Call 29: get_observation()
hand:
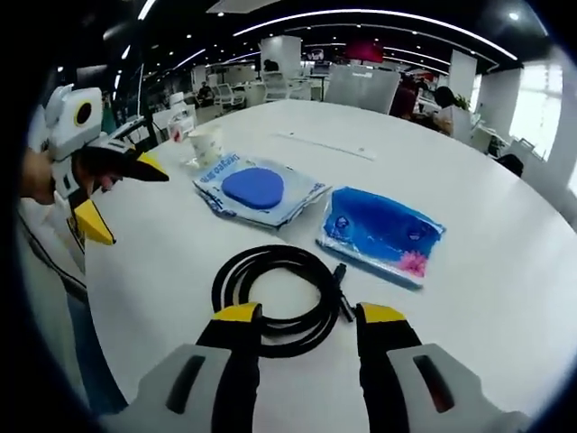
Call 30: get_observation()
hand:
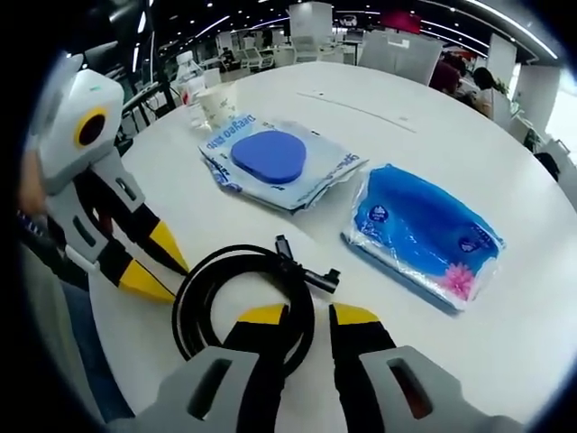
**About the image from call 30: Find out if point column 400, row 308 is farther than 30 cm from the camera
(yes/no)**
No

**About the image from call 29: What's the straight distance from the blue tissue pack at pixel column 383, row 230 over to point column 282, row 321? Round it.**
Measured in 3D, the distance from the blue tissue pack at pixel column 383, row 230 to point column 282, row 321 is 14 cm.

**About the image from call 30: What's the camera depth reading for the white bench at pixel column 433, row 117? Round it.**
Seen from the camera, the white bench at pixel column 433, row 117 lies at a depth of 33 cm.

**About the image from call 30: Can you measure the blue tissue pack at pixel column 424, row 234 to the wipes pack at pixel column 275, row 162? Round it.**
The Euclidean distance from the blue tissue pack at pixel column 424, row 234 to the wipes pack at pixel column 275, row 162 measures 17 cm.

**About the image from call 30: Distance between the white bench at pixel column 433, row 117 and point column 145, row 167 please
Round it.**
As the crow flies, the white bench at pixel column 433, row 117 to point column 145, row 167 is 64 cm.

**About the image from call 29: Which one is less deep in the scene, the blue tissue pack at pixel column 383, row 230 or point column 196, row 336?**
Between the blue tissue pack at pixel column 383, row 230 and point column 196, row 336, the one that comes first in depth is point column 196, row 336.

